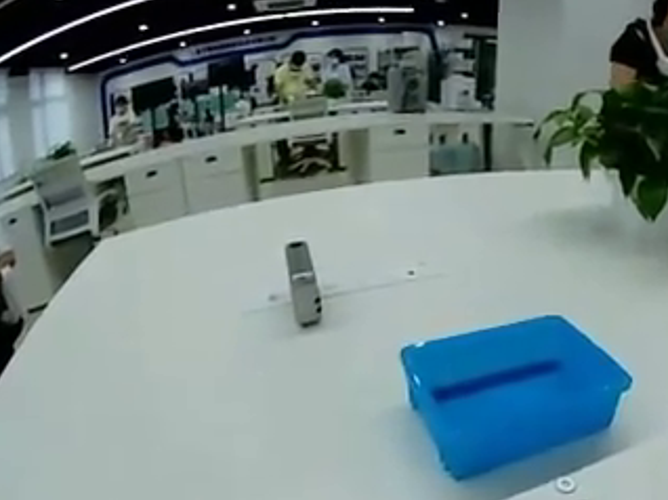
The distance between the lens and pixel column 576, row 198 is 934 millimeters.
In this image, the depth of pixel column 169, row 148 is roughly 2930 millimeters.
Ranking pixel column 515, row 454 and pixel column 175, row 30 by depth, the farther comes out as pixel column 175, row 30.
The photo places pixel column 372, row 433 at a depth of 358 millimeters.
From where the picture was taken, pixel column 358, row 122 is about 2773 millimeters away.
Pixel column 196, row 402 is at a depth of 434 millimeters.
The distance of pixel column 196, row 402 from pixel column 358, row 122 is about 2544 millimeters.
